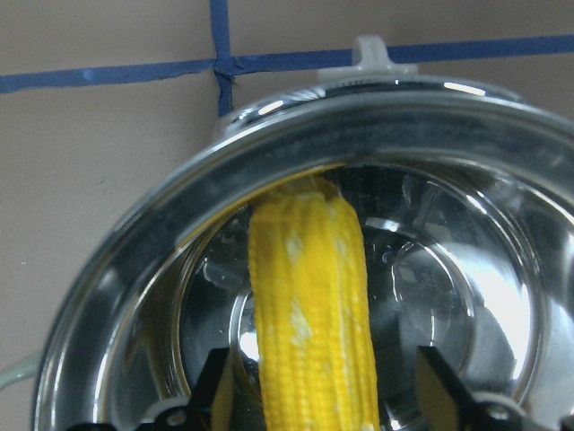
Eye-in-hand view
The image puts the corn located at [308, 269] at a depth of 16.0 centimeters.
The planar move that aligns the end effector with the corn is 0.5 centimeters left and 3.7 centimeters up.
